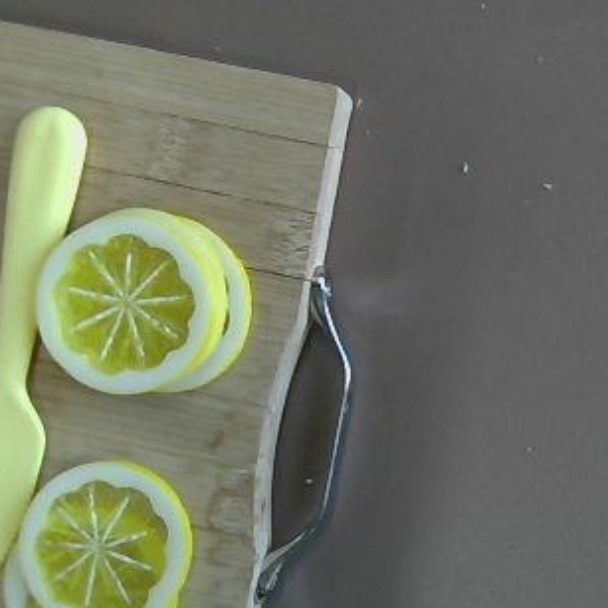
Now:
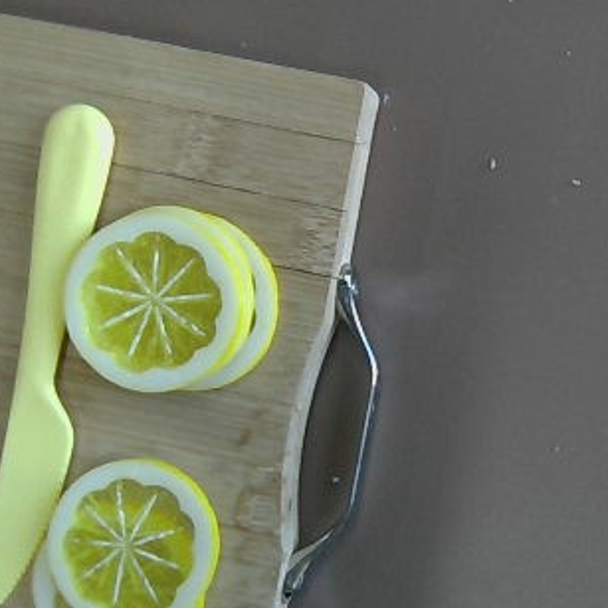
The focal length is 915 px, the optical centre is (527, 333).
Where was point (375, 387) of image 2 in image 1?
[348, 389]
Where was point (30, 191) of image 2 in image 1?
[1, 193]
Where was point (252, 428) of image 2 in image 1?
[225, 430]
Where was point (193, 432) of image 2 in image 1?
[165, 434]
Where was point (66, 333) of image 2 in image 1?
[38, 335]
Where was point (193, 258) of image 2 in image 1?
[166, 260]
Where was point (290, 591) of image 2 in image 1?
[263, 592]
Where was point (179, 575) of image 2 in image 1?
[151, 576]
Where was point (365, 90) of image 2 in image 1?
[338, 94]
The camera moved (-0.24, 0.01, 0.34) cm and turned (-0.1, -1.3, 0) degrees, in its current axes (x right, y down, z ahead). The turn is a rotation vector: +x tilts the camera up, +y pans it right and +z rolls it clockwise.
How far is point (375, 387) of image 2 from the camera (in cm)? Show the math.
Same point in image 1: (348, 389)
Lens distortion: small
Without the rotation = (348, 389) rotated by (0.1, 1.3, 0) degrees = (369, 387)
Parallax in x = 369 - 375 = -6 px, too small to triangulate
Depth ≈ 32.1 cm
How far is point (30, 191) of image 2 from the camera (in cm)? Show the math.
Same point in image 1: (1, 193)
Lens distortion: small
Without the rotation = (1, 193) rotated by (0.1, 1.3, 0) degrees = (28, 193)
Parallax in x = 28 - 30 = -2 px, too small to triangulate
Depth ≈ 30.9 cm
